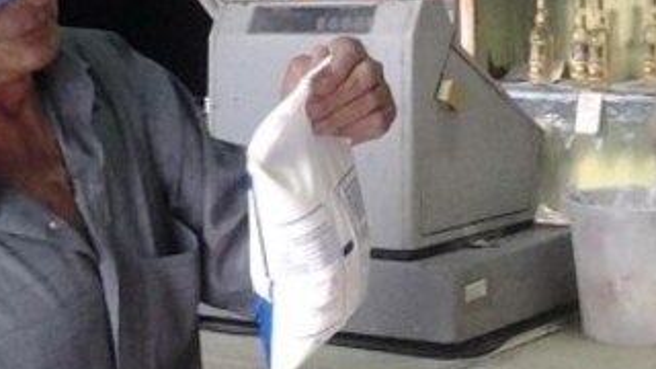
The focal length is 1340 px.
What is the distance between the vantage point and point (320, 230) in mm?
1570

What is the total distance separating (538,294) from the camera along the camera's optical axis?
2.31 metres

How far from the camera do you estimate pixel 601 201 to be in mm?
2312

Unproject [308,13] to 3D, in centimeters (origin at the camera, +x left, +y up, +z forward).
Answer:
(3, 30, 233)

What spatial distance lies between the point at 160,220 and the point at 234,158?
0.15 m

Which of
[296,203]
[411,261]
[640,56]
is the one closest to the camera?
[296,203]

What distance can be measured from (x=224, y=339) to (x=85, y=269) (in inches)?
30.8

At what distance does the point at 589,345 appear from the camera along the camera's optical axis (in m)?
2.20

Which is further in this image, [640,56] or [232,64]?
[640,56]

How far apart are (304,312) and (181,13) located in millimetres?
3835

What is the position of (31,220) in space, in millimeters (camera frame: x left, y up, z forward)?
(324, -39, 1471)

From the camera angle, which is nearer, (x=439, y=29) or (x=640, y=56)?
(x=439, y=29)

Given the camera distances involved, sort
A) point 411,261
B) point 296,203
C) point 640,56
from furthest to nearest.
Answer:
point 640,56, point 411,261, point 296,203

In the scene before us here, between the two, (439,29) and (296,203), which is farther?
(439,29)

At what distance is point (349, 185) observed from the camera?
66.5 inches

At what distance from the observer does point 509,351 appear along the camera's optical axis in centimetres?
216

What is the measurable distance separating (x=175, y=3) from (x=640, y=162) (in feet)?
6.45

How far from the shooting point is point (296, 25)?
232 centimetres

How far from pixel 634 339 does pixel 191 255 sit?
0.85 metres

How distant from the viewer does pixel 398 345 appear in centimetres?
215

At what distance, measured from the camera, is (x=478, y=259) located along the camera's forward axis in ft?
7.14

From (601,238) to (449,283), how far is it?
0.92 feet

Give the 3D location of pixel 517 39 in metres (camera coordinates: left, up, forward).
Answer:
(-0.64, 0.49, 4.50)
